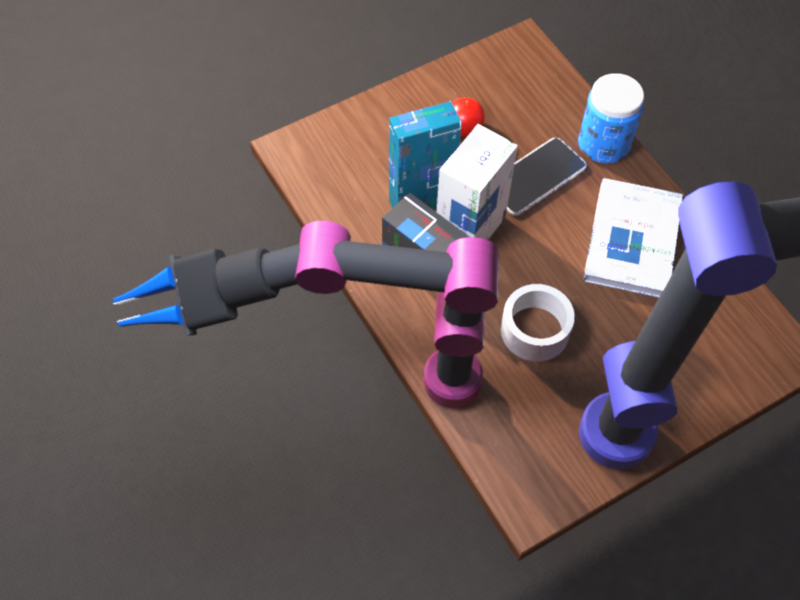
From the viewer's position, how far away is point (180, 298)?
4.341ft

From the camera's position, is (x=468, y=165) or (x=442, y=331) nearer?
(x=442, y=331)

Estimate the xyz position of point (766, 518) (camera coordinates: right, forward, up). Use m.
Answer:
(0.696, 2.062, -0.415)

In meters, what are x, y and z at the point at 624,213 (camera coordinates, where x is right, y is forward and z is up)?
(0.330, 1.599, 0.127)

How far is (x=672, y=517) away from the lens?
81.12 inches

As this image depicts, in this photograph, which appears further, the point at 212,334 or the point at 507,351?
the point at 212,334

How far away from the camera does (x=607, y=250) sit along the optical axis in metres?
1.566

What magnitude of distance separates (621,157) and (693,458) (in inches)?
29.10

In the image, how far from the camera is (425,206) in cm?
153.1

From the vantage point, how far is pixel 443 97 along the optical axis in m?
1.730

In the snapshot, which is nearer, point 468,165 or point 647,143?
point 468,165

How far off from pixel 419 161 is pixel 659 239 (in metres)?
0.372

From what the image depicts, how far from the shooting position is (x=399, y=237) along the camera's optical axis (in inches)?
60.04

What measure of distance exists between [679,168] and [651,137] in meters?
0.104

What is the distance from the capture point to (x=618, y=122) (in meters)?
1.578

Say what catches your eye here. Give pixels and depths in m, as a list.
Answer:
- jar (611,118): 1.578 m
- book (633,238): 1.577 m

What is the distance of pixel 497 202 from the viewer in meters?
1.531

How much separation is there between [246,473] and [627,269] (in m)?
0.907
